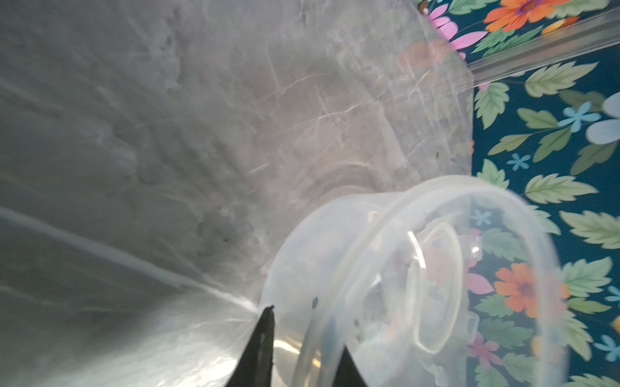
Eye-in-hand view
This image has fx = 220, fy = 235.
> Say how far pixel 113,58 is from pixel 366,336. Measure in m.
0.178 m.
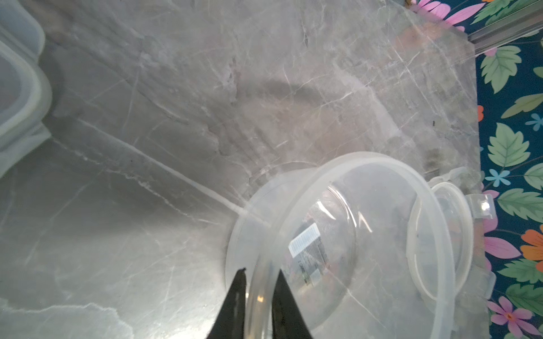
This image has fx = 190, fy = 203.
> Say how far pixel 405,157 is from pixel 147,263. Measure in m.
0.299 m.
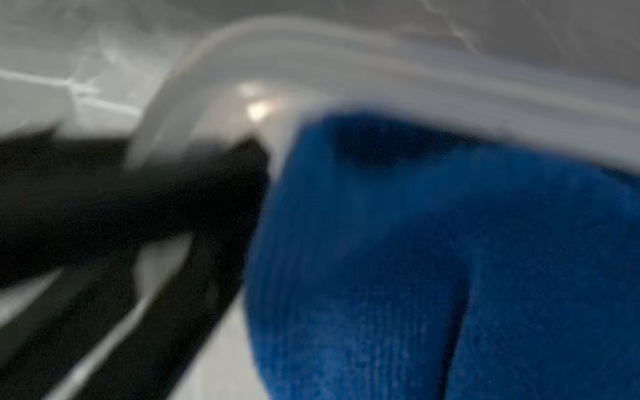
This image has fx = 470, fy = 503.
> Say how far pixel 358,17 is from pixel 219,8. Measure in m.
0.040 m.
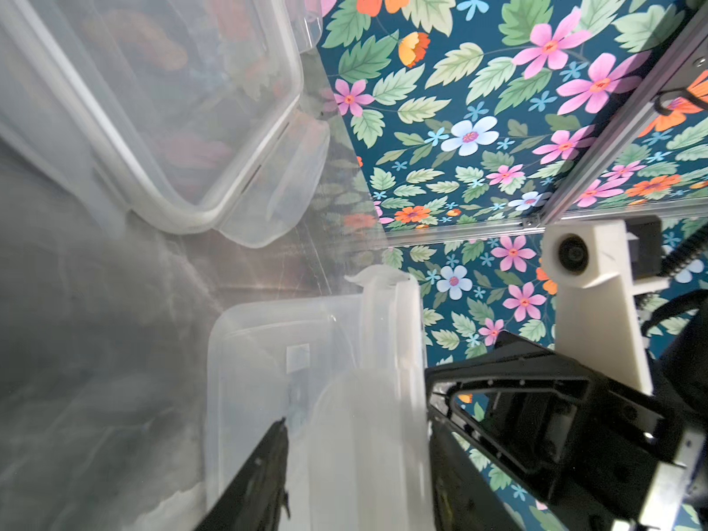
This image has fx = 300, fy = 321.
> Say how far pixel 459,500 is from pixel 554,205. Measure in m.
0.722 m.
